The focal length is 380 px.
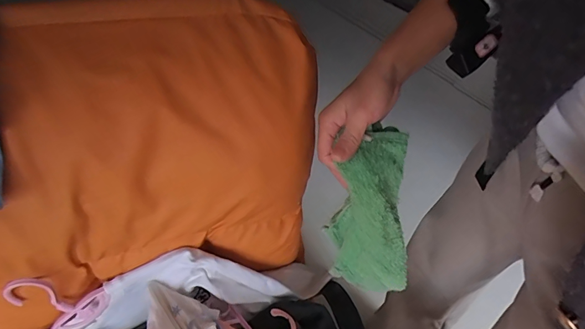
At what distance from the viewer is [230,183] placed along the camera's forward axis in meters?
0.499

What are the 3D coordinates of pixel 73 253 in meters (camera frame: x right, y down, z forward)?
(-0.286, 0.117, 0.496)

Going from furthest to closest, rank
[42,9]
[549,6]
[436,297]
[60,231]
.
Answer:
[436,297]
[60,231]
[42,9]
[549,6]

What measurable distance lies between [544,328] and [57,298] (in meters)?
0.649

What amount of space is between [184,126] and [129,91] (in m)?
0.072

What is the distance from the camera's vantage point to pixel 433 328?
88.8 cm

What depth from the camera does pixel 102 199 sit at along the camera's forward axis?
0.462 meters

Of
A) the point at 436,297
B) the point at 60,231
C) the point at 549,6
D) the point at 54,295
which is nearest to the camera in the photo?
the point at 549,6

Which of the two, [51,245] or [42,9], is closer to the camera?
[42,9]

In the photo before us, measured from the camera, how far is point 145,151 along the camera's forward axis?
1.482 ft

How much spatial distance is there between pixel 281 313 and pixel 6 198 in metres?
0.414

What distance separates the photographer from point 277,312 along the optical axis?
2.030ft

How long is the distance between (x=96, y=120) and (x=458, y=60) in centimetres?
41.3

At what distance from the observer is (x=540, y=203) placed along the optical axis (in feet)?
1.446

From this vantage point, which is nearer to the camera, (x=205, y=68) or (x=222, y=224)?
(x=205, y=68)

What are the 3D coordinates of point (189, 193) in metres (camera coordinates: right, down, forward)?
(-0.134, 0.038, 0.495)

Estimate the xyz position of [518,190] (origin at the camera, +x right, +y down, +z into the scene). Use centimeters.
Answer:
(31.5, 3.7, 52.9)

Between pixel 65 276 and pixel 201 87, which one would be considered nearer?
pixel 201 87

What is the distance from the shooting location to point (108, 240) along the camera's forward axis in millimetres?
503

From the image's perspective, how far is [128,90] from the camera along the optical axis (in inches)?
17.26

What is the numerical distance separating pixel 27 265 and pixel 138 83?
26.4 cm

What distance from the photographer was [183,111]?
17.98 inches

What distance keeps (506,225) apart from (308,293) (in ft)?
1.130
